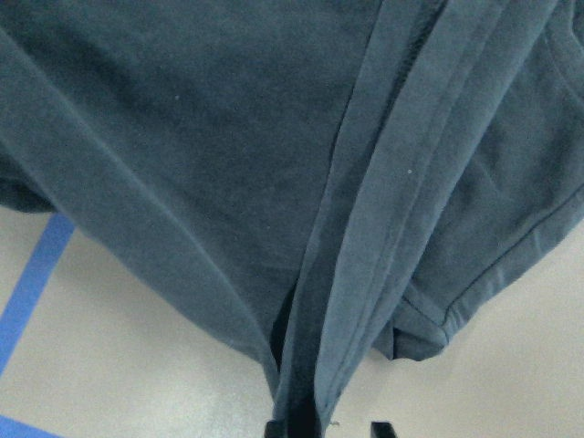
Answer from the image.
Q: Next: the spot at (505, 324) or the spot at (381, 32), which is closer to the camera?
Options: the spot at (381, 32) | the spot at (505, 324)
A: the spot at (381, 32)
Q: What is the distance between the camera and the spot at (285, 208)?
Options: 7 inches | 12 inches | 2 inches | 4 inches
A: 7 inches
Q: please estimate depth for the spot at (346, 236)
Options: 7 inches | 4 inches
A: 7 inches
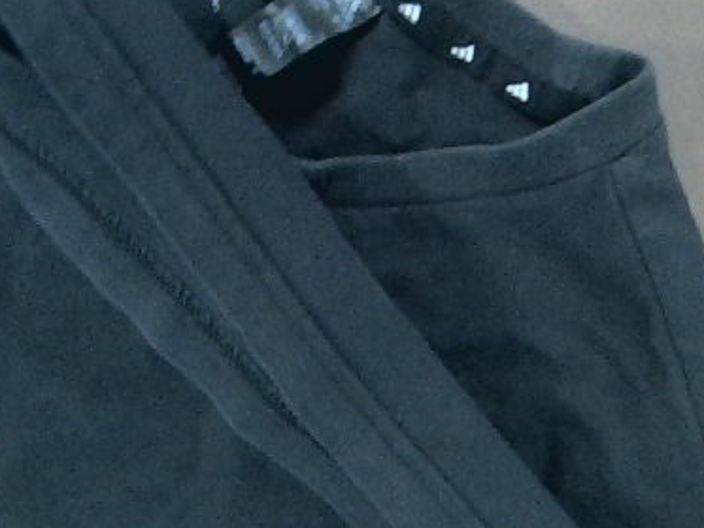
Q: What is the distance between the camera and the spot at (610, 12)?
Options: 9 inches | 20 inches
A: 9 inches
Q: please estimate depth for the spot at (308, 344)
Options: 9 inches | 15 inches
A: 9 inches
